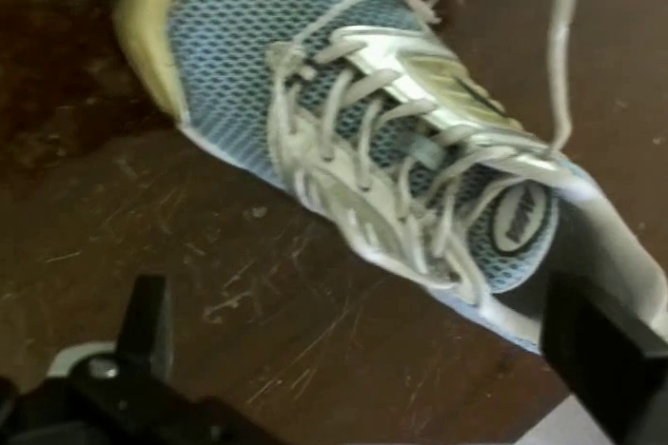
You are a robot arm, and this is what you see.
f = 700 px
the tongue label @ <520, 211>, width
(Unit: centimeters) 2 centimetres.
